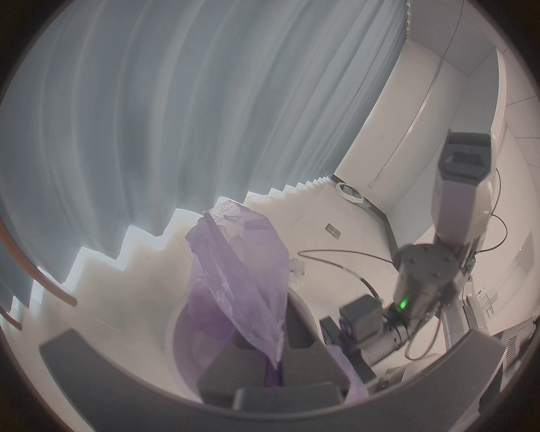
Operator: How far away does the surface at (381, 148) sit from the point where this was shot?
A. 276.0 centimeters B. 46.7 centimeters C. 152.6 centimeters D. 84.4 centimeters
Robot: C. 152.6 centimeters
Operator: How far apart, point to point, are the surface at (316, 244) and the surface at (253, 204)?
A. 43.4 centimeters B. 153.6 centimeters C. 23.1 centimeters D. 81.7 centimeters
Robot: A. 43.4 centimeters
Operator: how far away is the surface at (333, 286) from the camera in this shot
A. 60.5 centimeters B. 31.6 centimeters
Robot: A. 60.5 centimeters
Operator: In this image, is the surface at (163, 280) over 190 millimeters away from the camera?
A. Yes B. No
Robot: A. Yes
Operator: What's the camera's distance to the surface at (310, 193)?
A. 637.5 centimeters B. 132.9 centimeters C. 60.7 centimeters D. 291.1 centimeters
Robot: B. 132.9 centimeters
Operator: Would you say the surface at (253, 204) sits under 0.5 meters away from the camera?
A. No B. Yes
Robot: A. No
